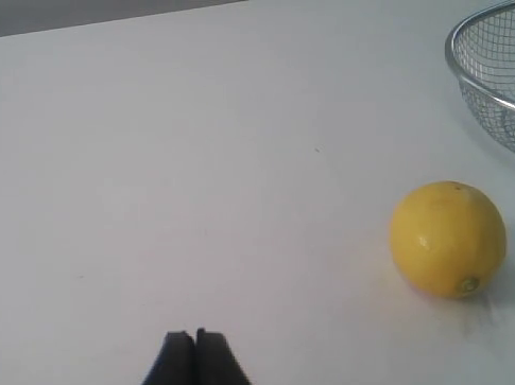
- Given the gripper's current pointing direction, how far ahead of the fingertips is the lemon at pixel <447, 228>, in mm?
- Approx. 137 millimeters.
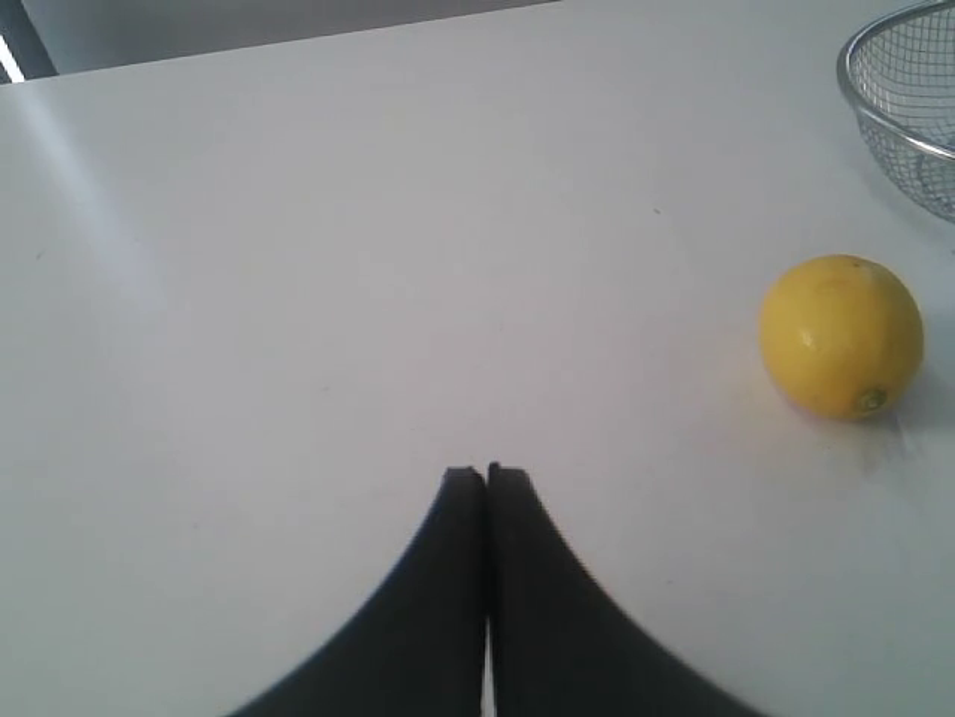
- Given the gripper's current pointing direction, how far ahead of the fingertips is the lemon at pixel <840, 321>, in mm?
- Approx. 137 millimeters.
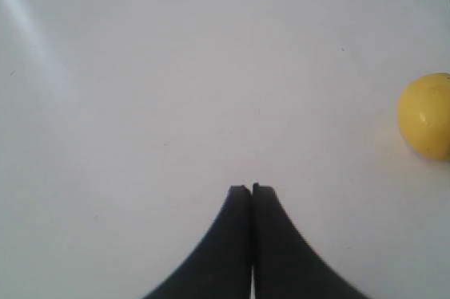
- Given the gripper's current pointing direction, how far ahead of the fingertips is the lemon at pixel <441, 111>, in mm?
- Approx. 136 millimeters.
